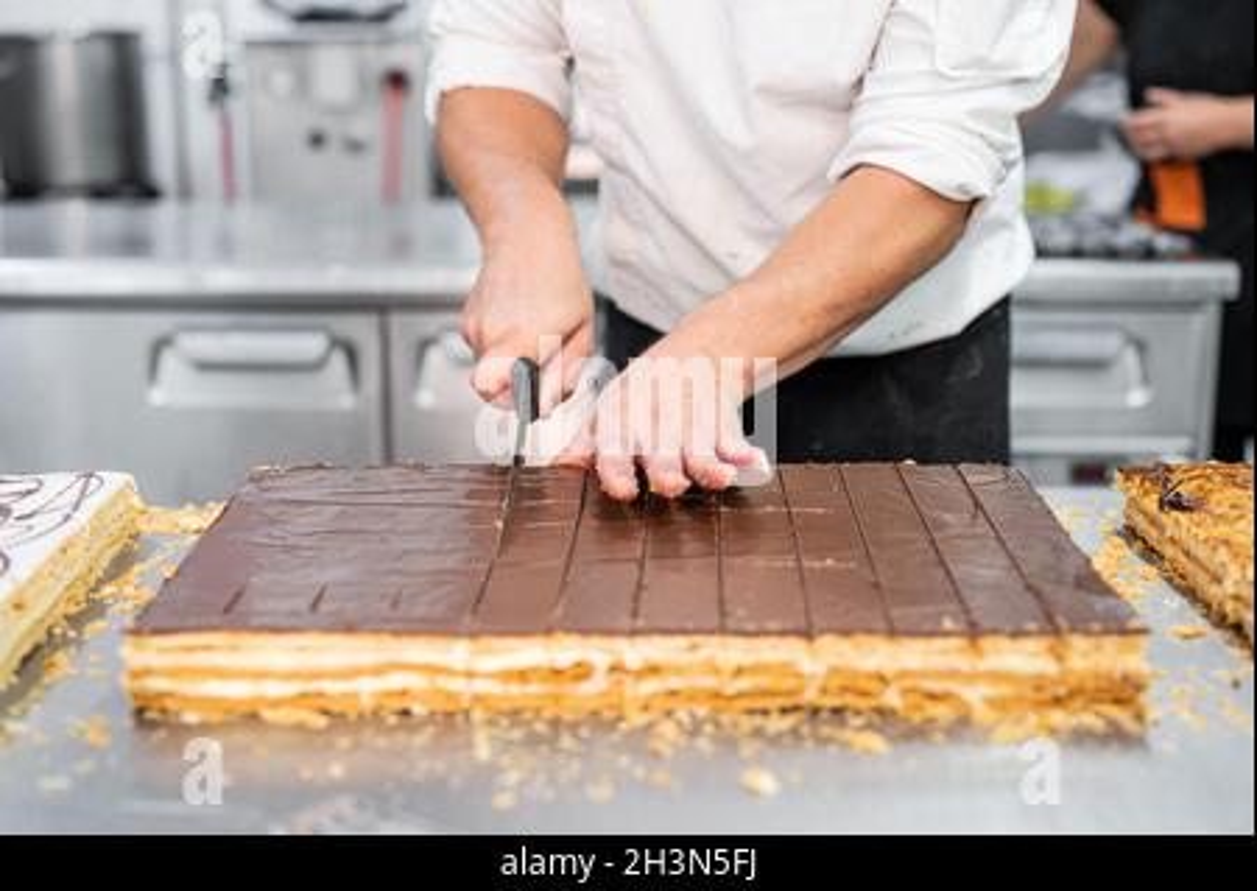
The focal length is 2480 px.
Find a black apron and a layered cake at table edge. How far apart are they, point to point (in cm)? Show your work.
Black apron: pixel (884, 398), depth ≈ 204.0 cm
Layered cake at table edge: pixel (638, 599), depth ≈ 149.8 cm
Offset in the image plane ≈ 24.3 cm
Depth offset = 204.0 − 149.8 = 54.2 cm
Total distance = √(offset in the image plane² + depth offset²) = √(24.3² + 54.2²) = 59.4 cm
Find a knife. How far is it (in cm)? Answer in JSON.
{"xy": [526, 403], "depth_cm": 176.0}
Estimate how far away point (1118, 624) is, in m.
1.464
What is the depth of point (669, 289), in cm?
205.2
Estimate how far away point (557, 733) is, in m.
1.460
